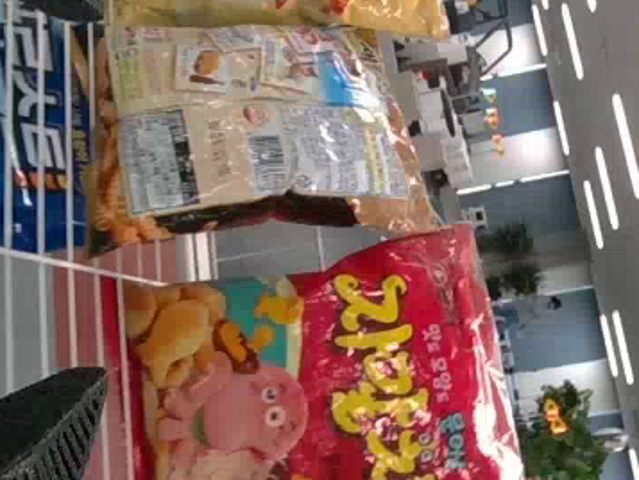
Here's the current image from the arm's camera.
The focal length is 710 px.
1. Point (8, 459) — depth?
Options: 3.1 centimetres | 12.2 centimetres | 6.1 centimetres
12.2 centimetres
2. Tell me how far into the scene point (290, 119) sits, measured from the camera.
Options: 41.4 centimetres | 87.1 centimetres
41.4 centimetres
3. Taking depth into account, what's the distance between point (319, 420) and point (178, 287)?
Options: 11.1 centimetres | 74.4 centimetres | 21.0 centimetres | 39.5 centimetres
11.1 centimetres
